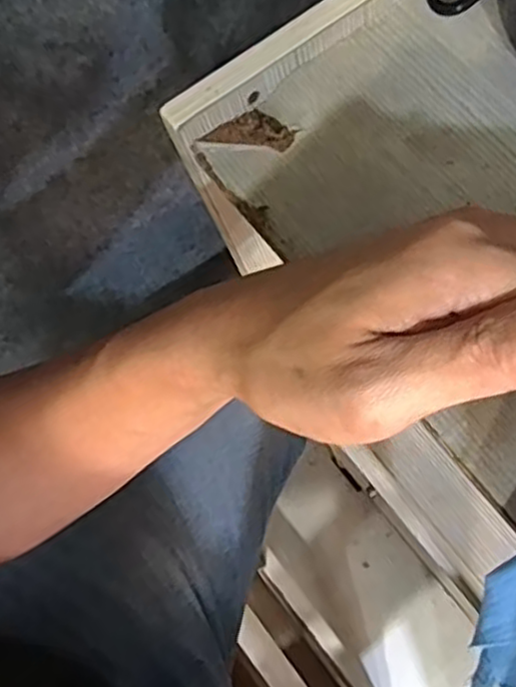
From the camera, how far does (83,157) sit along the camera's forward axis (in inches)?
24.79

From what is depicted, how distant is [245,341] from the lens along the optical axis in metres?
0.227

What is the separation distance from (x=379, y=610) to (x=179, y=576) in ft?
1.977

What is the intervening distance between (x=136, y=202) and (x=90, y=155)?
0.087m

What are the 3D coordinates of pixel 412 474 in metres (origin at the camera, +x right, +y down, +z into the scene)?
(0.117, 0.097, 0.517)

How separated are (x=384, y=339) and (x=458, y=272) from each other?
1.08 inches

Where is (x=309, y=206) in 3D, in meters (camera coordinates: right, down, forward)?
(0.023, -0.057, 0.294)

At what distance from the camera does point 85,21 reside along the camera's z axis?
0.527m

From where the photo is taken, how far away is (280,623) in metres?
0.965

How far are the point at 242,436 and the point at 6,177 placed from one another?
282 mm

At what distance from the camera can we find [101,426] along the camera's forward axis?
30.1 centimetres

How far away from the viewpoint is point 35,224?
2.166ft

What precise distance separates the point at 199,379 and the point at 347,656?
37.11 inches

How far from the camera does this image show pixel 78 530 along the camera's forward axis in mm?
560

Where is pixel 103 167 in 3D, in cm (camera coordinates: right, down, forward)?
(-12.8, -15.5, 65.2)

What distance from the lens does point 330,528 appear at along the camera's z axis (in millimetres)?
1115

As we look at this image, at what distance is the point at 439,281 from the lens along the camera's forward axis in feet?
0.607
